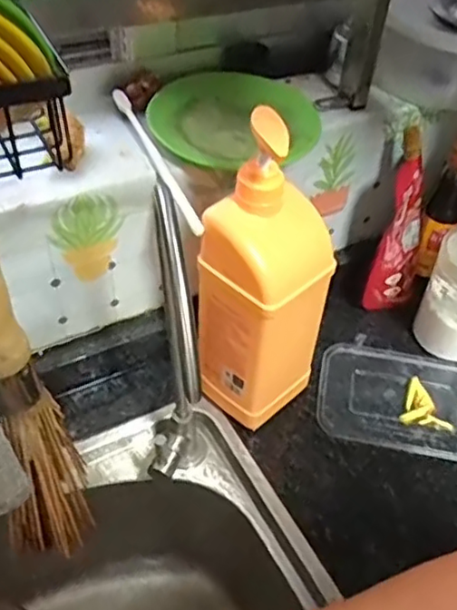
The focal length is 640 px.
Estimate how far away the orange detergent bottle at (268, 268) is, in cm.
53.7
